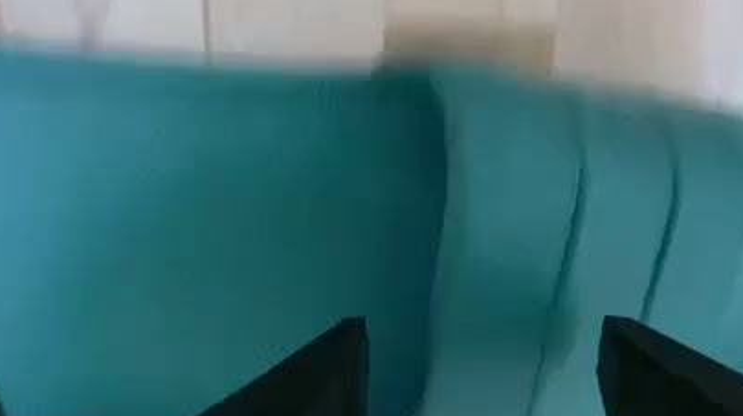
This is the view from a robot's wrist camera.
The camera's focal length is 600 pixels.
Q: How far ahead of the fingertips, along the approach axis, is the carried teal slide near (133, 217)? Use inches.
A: 1.2
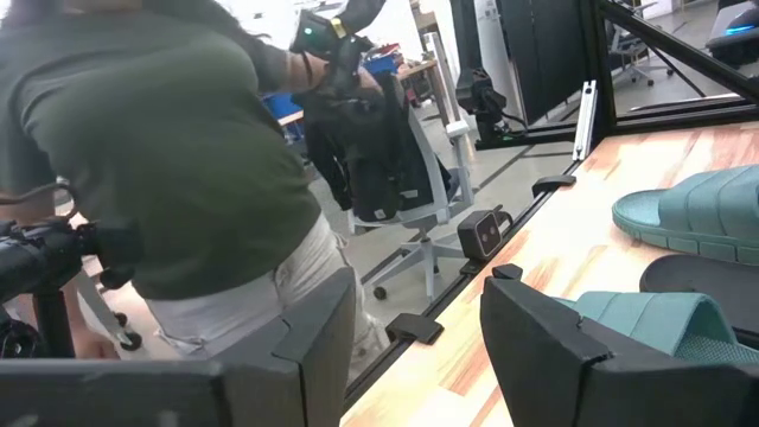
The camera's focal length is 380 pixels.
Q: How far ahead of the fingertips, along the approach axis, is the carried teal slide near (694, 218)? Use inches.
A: 8.8
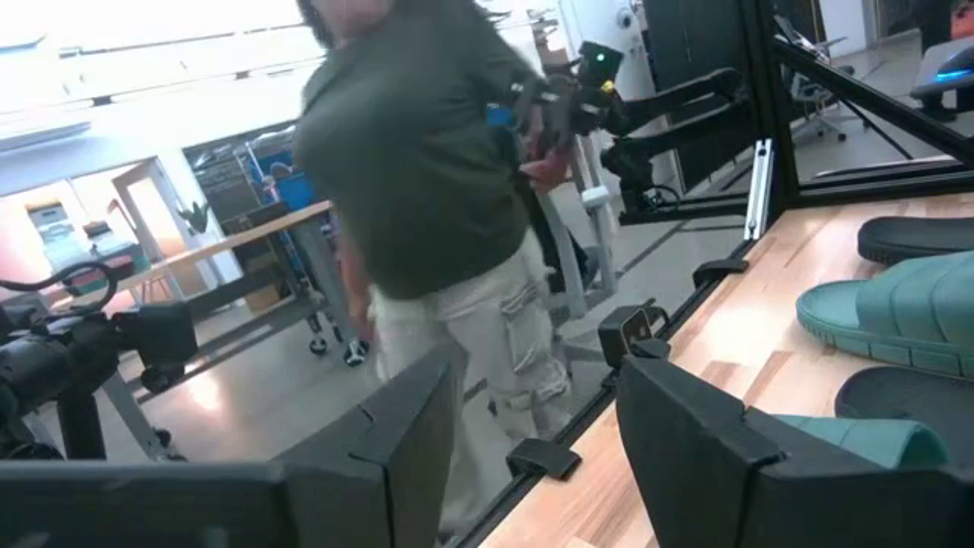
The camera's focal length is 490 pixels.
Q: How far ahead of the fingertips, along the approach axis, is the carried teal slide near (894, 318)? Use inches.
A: 8.6
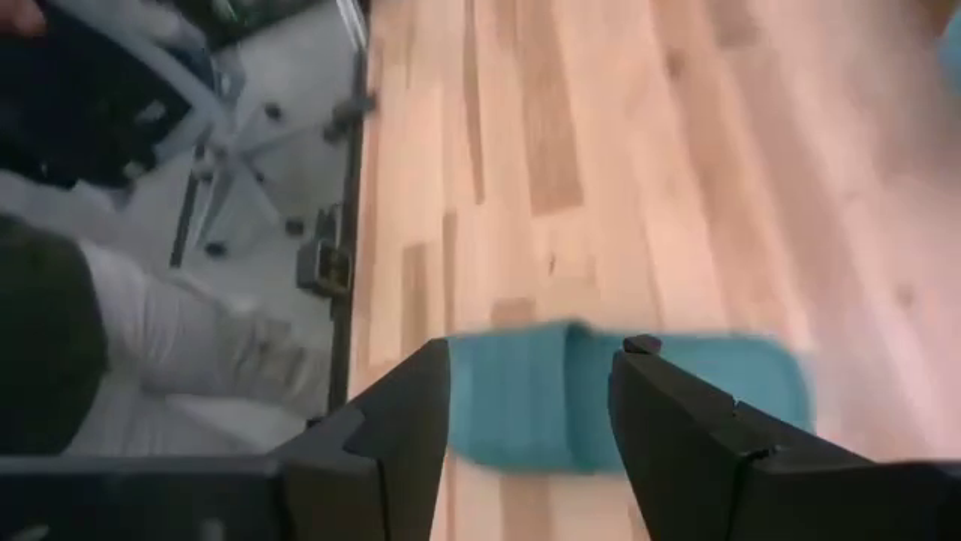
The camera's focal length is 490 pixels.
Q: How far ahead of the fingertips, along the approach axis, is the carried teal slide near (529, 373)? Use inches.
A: 7.1
